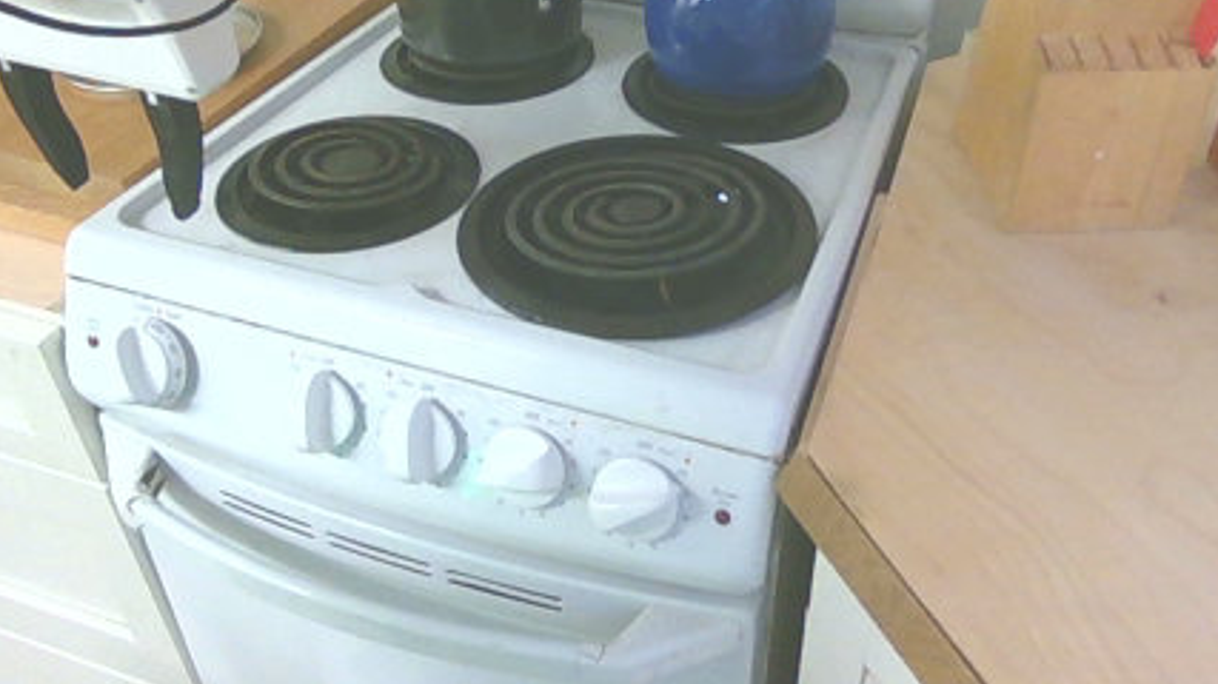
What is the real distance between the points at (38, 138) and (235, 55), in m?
0.167
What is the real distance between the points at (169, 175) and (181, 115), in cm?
4.0
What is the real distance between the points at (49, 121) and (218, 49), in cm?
15.6
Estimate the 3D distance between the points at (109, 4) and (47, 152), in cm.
14.9
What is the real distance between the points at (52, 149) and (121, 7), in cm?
14.7
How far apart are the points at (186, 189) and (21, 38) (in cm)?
12.0
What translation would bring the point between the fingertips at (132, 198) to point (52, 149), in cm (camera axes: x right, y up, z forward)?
-4.2, 2.9, -1.5
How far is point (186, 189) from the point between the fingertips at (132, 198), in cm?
5.6
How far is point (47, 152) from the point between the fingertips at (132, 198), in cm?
5.6
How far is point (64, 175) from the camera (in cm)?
68.3
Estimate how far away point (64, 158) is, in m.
0.681
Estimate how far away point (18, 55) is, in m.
0.624
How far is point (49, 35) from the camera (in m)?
0.605
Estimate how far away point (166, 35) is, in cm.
56.4
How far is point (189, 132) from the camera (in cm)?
64.0
